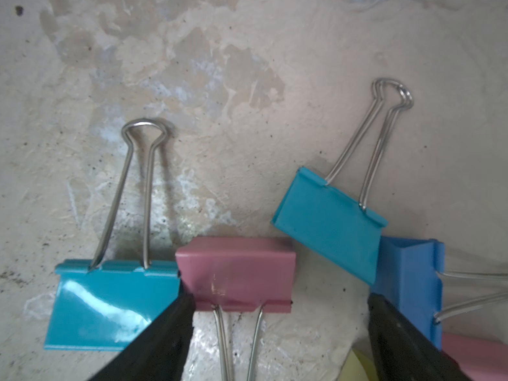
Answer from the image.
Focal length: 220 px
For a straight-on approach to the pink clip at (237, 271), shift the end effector 2 centimeters left and 1 centimeter up.
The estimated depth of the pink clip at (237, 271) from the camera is 10 centimeters.
